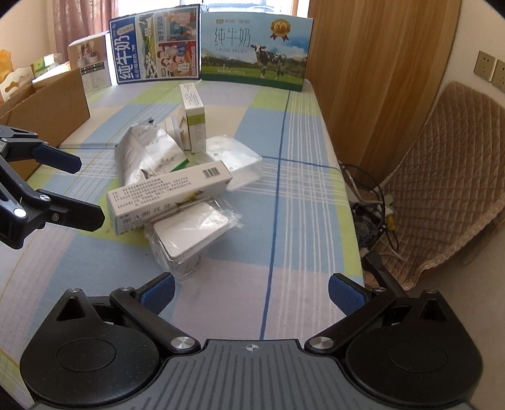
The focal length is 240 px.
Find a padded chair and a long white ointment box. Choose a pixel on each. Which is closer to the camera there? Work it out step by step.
Padded chair: pixel (442, 177), depth ~ 50.2 cm
Long white ointment box: pixel (167, 196), depth ~ 19.8 cm
Compare the depths: 19.8 < 50.2
Closer to the camera: long white ointment box
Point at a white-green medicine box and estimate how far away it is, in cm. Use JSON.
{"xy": [193, 114], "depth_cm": 28.3}
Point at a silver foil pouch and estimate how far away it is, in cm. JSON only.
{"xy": [145, 151], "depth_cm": 23.6}
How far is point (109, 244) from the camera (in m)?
0.21
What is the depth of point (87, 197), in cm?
25.9
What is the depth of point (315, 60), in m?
0.58
